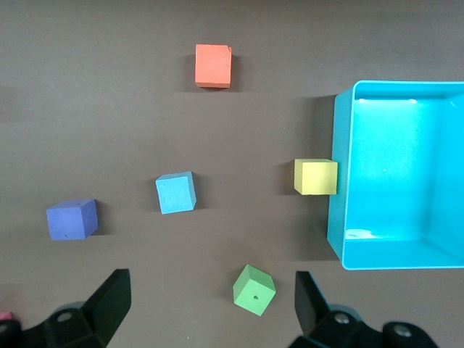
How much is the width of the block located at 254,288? 3.2 inches
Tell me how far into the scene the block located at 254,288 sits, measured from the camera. 20.8 inches
